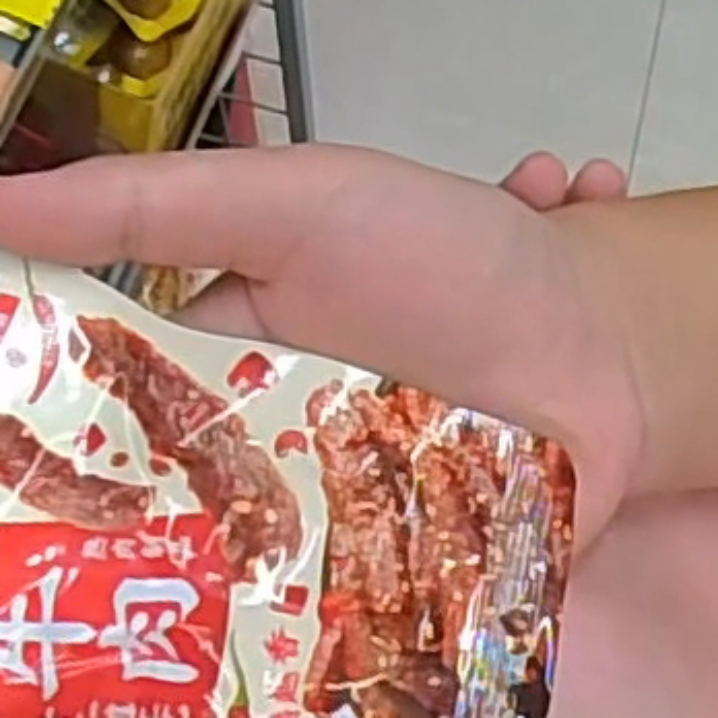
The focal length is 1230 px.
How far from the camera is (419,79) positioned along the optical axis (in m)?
1.217

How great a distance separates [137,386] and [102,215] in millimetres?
32

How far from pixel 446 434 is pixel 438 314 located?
25mm

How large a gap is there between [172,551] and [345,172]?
75mm

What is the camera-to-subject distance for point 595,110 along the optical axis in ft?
4.034

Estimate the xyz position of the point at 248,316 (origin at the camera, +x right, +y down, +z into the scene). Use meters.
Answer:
(-0.021, -0.008, 0.241)

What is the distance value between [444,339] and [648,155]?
1.036 m

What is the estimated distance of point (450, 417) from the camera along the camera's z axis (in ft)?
0.809

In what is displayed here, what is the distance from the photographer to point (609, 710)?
0.832 ft

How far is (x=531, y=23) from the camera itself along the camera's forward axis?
1252 mm

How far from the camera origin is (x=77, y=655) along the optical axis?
21.3 centimetres

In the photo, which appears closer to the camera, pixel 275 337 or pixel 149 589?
pixel 149 589

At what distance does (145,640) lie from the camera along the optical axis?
0.215 metres

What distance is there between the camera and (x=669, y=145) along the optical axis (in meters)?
1.227

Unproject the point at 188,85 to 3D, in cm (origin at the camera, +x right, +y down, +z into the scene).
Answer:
(-8.0, -12.8, 57.1)

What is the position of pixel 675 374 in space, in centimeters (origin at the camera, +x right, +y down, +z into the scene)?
(6.7, 0.3, 26.2)

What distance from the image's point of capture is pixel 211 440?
0.230 metres

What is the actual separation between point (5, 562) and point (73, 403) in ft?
0.095

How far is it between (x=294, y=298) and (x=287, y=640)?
0.201 feet
